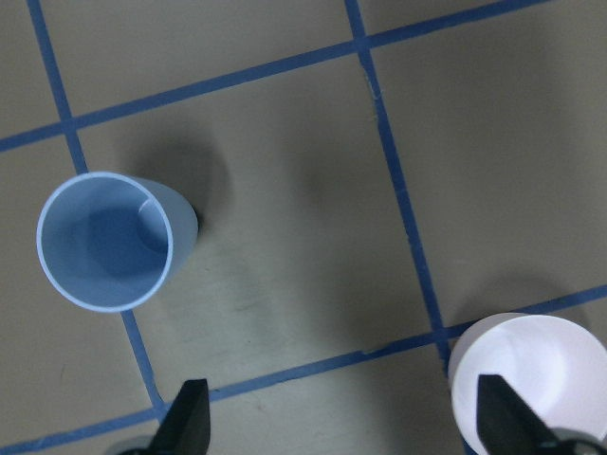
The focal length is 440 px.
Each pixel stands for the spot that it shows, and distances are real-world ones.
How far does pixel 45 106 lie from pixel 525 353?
1.408 feet

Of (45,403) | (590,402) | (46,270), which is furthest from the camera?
(45,403)

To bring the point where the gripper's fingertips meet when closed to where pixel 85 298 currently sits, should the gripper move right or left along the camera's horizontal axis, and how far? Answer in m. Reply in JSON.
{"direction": "left", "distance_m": 0.143}

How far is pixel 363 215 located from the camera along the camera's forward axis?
0.35 m

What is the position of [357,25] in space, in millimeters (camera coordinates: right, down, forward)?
(39, -157, 337)

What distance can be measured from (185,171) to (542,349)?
31.8 cm

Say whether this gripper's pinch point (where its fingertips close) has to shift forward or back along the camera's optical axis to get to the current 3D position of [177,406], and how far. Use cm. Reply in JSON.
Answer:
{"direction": "back", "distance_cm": 3.4}

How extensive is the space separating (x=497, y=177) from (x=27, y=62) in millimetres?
378

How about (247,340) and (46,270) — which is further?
(247,340)

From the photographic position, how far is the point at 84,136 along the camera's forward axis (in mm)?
346

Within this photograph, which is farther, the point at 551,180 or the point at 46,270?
the point at 551,180

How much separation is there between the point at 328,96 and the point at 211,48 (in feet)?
0.32

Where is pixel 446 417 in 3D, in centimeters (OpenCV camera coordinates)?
(11.6, 15.6, 36.3)

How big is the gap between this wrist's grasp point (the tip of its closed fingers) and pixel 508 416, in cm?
5.9

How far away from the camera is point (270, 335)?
0.36 metres

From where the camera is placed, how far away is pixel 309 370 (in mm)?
362

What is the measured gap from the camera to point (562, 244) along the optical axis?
1.149 ft

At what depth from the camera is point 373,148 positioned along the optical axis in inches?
13.59

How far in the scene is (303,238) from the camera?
0.35m

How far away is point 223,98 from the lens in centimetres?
34.3

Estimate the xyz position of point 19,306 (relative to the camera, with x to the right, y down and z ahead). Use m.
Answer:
(-0.235, 0.063, 0.359)

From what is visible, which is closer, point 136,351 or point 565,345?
point 565,345

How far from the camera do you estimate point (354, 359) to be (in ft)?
1.18

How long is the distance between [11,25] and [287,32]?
0.21 meters

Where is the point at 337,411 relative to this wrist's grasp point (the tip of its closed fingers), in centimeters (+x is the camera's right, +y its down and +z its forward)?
(1.3, 9.4, 20.4)

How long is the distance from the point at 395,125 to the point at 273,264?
146mm

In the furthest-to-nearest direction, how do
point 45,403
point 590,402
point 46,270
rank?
1. point 45,403
2. point 590,402
3. point 46,270
